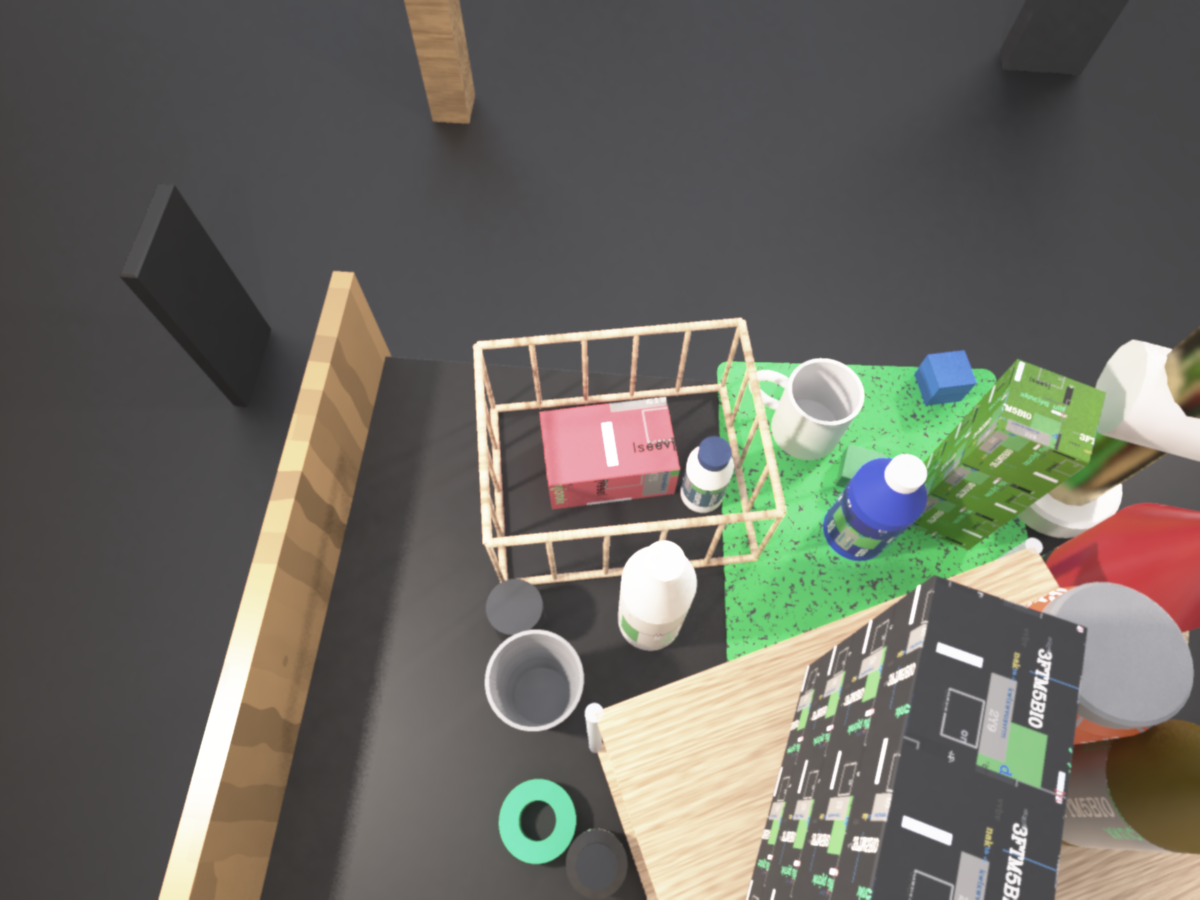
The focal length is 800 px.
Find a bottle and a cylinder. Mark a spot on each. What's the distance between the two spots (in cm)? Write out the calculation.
Bottle: pixel (876, 507), depth ~ 68.5 cm
Cylinder: pixel (515, 608), depth ~ 70.6 cm
Difference in the image plane ~ 32.5 cm
Depth difference = 70.6 - 68.5 = 2.1 cm
Straight-line distance = sqrt(difference in the image plane**2 + depth difference**2) = sqrt(32.5**2 + 2.1**2) = 32.6 cm
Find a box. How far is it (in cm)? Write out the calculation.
Location: (1008, 453)
Edges: (963, 418), (1046, 493)
Size in pixels = sqrt((1046 - 963)**2 + (493 - 418)**2) = 112 px
Physical size ~ 9.2 cm
Distance from the camera = focal length * physical size / size in pixels = 800 * 9.2 / 112 = 65.7 cm
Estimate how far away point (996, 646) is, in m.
0.294
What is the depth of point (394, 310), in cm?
202.0
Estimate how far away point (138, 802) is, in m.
1.545
